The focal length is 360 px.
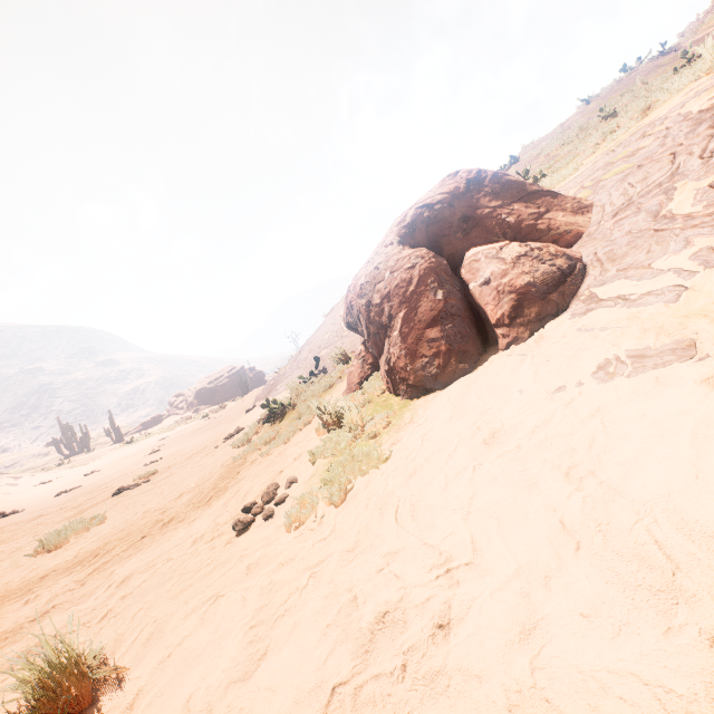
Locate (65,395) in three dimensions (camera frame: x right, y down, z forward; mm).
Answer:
(-63434, 8369, 77625)

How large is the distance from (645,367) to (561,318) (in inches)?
51.9

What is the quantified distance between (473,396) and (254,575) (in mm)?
2324

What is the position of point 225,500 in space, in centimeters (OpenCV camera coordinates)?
(-168, 184, 459)

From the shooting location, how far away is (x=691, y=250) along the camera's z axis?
9.96 feet

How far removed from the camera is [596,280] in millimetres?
3654

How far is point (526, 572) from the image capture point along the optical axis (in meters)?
1.53

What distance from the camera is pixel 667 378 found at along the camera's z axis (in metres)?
2.16

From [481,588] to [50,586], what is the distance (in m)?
5.03

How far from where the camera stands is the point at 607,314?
10.2 ft

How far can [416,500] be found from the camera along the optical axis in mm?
2451

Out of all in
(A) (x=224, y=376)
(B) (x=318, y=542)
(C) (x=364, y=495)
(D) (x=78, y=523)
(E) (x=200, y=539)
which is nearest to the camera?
(B) (x=318, y=542)

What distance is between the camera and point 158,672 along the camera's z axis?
207 cm

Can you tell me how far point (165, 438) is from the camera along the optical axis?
19.8 meters

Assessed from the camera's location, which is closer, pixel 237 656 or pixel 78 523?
pixel 237 656

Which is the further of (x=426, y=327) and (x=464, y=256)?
(x=464, y=256)

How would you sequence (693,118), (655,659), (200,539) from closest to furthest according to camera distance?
(655,659)
(200,539)
(693,118)

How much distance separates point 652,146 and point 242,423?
10928mm

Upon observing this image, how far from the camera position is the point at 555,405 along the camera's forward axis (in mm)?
2518

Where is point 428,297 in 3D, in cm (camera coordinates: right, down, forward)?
(86, -71, 425)

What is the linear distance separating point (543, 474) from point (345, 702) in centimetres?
144

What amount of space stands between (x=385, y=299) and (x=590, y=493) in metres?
3.28

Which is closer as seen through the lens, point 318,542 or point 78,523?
point 318,542
